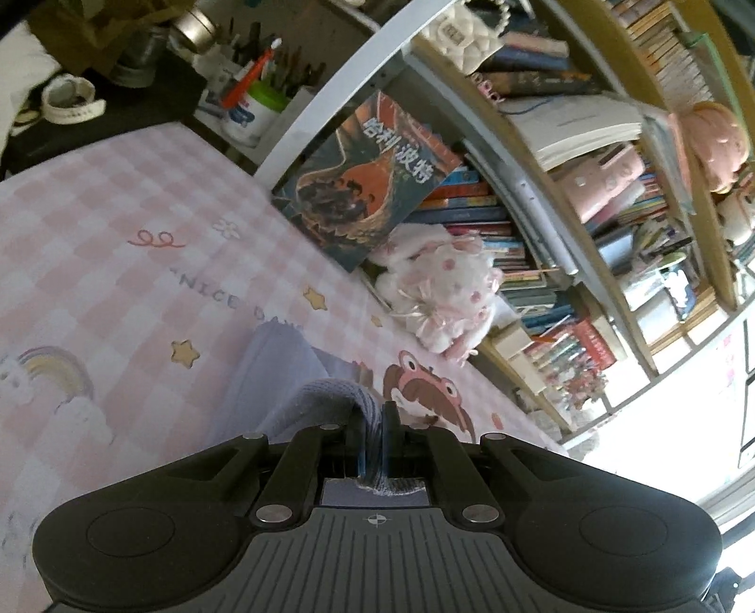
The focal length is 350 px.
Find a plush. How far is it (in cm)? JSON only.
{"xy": [439, 284], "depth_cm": 51.5}
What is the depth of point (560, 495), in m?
0.061
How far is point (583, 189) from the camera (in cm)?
47.0
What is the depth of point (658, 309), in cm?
56.7
